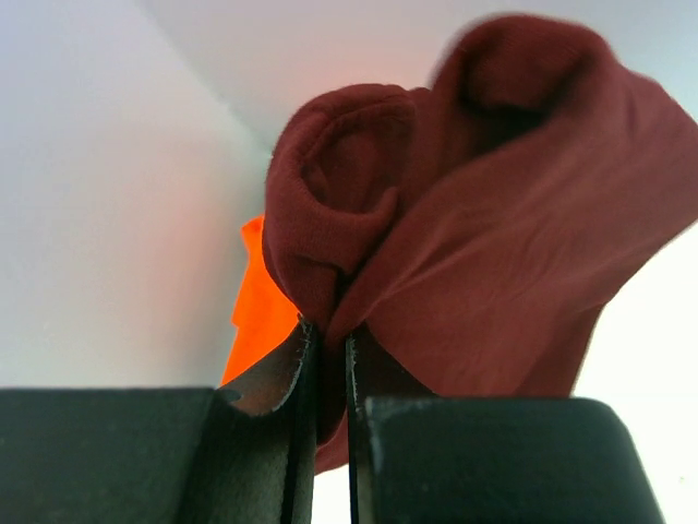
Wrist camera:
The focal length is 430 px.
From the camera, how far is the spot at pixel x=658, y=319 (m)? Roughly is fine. Looks like 0.29 m.
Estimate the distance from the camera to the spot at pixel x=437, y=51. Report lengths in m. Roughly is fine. It's about 0.28 m away.
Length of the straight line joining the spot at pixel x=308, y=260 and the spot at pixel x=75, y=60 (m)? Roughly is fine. About 0.25 m apart.
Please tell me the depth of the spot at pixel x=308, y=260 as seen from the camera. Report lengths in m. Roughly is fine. It's about 0.11 m away.
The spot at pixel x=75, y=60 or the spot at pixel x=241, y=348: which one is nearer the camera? Closer: the spot at pixel x=75, y=60
